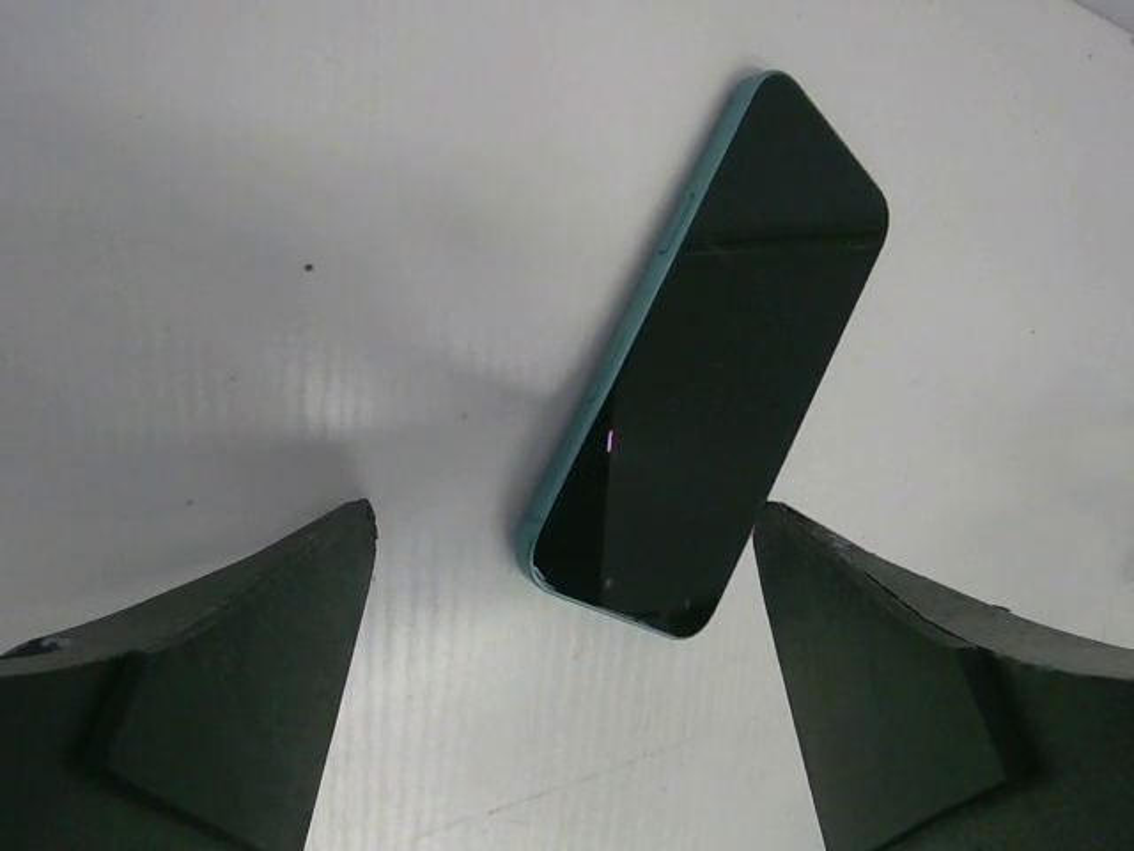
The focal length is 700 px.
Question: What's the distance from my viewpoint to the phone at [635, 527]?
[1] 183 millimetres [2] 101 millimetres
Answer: 1

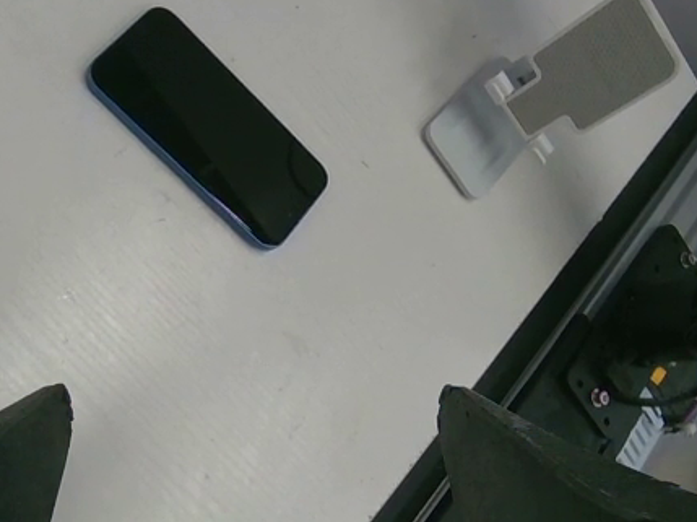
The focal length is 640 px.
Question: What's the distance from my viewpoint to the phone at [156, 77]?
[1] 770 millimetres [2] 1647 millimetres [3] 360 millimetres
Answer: 3

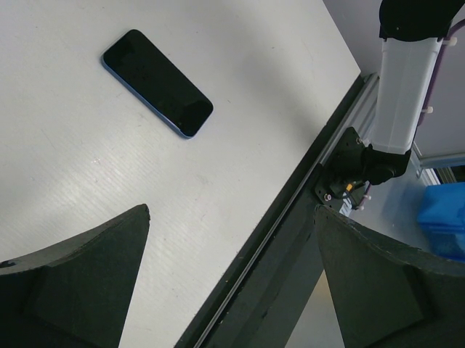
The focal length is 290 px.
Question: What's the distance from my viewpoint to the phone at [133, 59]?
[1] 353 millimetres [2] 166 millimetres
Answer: 1

